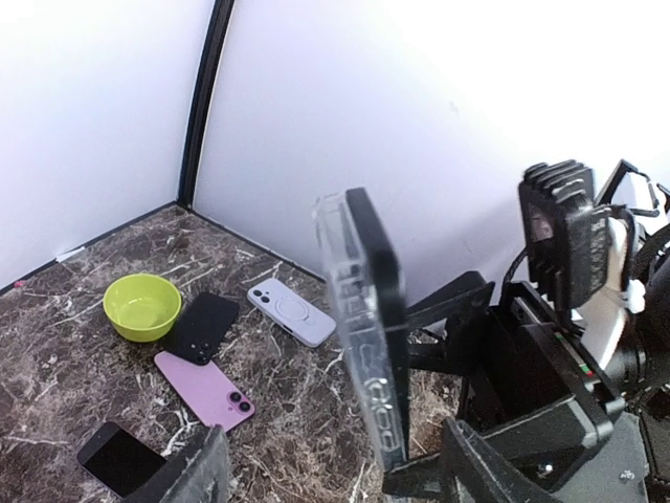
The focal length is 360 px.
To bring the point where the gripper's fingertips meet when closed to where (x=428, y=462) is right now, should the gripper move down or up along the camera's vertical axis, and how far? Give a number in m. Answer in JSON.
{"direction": "down", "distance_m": 0.021}

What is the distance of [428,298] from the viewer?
19.0 centimetres

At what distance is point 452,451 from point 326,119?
0.65 m

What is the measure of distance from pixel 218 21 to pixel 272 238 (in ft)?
1.64

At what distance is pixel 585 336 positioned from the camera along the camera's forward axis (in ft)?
0.45

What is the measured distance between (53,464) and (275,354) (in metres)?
0.35

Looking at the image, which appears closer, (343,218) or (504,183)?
(343,218)

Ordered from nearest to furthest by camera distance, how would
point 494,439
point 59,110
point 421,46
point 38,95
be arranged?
1. point 494,439
2. point 38,95
3. point 59,110
4. point 421,46

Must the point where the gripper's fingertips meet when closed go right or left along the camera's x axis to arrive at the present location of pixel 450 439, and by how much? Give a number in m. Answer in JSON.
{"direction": "right", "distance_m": 0.029}

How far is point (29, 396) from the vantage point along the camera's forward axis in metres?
0.31

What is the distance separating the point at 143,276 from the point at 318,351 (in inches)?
11.59

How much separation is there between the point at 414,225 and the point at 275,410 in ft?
1.36

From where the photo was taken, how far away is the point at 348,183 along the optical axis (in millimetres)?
686

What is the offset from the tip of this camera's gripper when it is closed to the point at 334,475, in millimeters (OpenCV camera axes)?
(7, 218, 290)

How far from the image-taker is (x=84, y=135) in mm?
494

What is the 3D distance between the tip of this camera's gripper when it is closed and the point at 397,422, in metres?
0.02

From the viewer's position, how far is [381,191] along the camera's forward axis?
666mm

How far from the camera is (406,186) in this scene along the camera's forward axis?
0.64 metres

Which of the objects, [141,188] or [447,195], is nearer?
[447,195]

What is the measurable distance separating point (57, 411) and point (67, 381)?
46 mm

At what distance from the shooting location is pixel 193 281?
59.3 cm

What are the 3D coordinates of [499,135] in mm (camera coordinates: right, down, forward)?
(294, -198, 540)

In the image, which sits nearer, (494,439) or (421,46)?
(494,439)

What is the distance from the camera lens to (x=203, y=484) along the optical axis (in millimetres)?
61

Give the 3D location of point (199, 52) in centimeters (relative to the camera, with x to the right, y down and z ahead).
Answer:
(-27.0, -42.5, 65.2)

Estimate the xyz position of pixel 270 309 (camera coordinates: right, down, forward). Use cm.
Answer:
(-9.2, 9.3, 58.2)

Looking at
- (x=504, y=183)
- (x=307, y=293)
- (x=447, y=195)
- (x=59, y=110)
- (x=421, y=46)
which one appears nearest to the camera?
(x=59, y=110)
